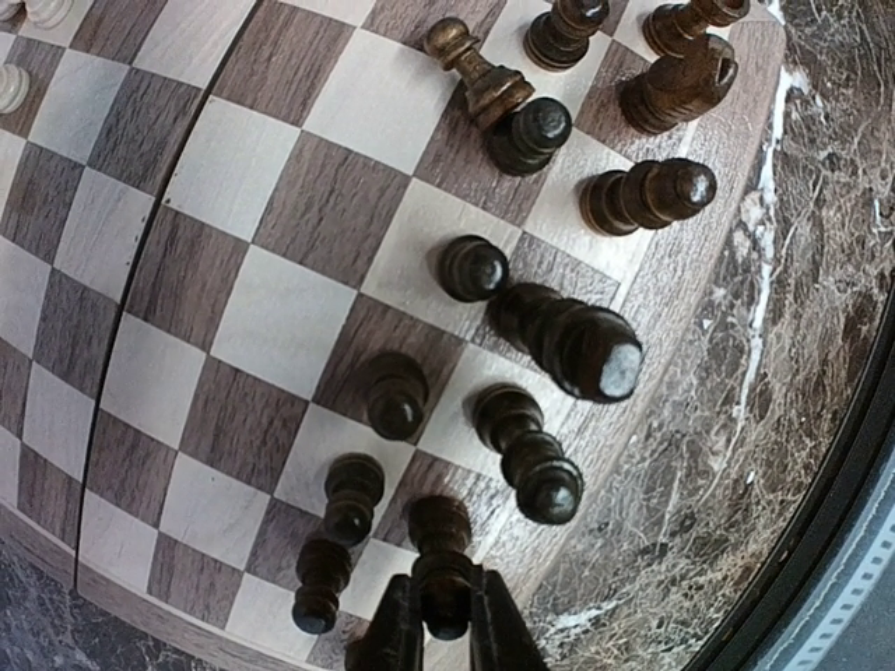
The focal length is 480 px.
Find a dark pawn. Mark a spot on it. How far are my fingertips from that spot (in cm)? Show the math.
Where the fingertips would meet: pixel (447, 591), depth ≈ 9.2 cm
Dark pawn: pixel (508, 418), depth ≈ 10.5 cm
Ahead = object depth - fingertip depth = 10.5 - 9.2 = 1.3 cm
Right of the fingertips ≈ 1.4 cm
Down from the fingertips ≈ -3.6 cm
Total distance = sqrt(ahead^2 + right^2 + down^2) = sqrt(1.3^2 + 1.4^2 + (-3.6)^2) = 4.1 cm
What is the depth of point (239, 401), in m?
0.12
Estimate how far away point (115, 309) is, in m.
0.11
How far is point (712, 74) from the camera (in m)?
0.07
